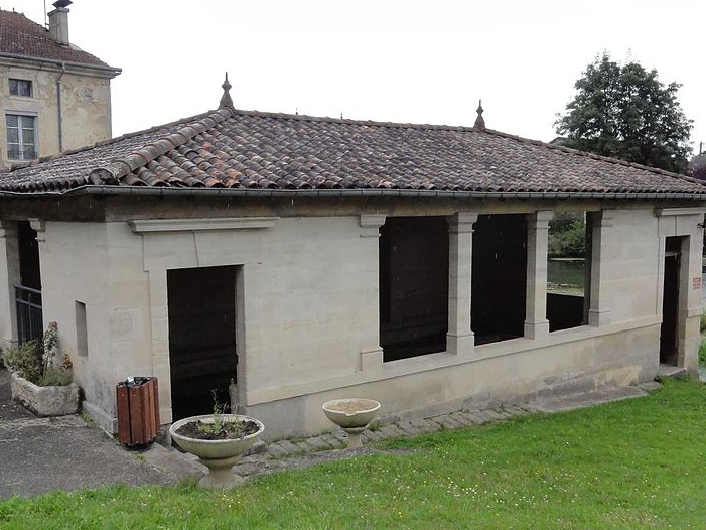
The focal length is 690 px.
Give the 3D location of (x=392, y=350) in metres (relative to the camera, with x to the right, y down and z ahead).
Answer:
(0.84, 1.82, 14.86)

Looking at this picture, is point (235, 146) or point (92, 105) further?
point (92, 105)

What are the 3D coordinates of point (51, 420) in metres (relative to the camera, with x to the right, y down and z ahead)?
(-3.83, 1.98, 8.75)

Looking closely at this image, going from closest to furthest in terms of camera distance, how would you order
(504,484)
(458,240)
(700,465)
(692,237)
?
(504,484)
(700,465)
(458,240)
(692,237)

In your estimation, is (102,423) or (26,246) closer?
(102,423)

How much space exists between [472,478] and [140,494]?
11.9ft

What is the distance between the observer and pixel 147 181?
7.73 m

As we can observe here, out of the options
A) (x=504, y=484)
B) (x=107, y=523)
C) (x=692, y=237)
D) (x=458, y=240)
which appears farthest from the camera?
(x=692, y=237)

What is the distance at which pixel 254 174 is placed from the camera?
343 inches

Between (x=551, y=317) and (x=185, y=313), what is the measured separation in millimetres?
8583

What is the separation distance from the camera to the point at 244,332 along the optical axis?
9027mm

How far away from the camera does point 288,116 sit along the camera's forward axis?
40.4ft

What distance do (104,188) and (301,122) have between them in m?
5.76

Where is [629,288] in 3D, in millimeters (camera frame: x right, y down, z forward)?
(5558, 477, 14017)

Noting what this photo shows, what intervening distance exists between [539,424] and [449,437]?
200 cm

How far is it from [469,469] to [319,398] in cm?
254

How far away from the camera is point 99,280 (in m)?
8.19

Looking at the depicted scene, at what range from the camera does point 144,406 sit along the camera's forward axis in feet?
25.7

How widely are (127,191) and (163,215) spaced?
84 cm

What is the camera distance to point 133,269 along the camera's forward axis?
8.08 m

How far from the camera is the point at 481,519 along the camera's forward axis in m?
6.07

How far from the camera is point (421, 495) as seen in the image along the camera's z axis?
22.0ft

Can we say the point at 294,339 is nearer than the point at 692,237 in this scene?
Yes
